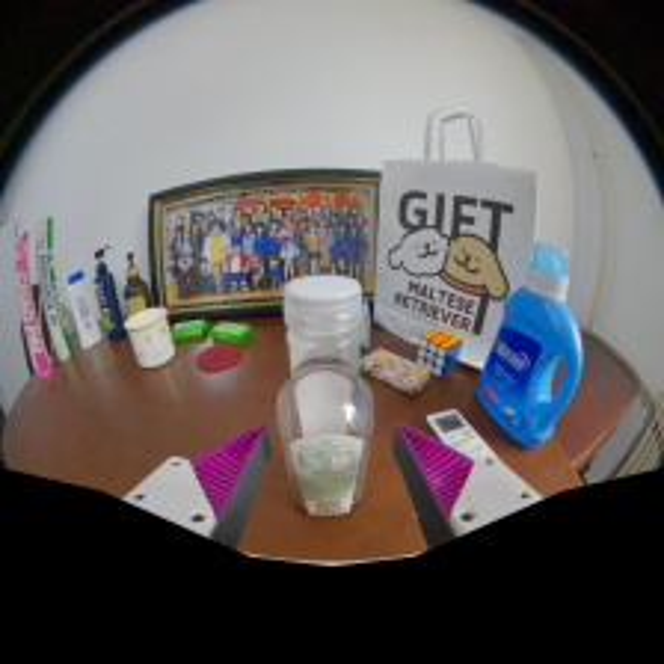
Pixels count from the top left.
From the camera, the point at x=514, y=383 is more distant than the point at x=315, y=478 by 4.0 inches.
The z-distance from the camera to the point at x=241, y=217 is 21.1 inches.
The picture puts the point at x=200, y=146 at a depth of 18.9 inches.
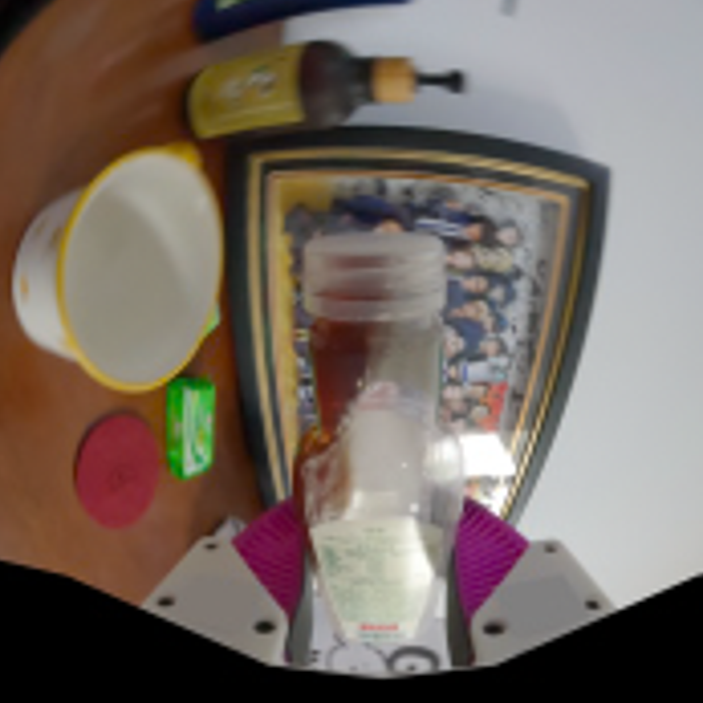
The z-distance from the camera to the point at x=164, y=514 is 9.9 inches.
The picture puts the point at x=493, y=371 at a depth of 13.3 inches.
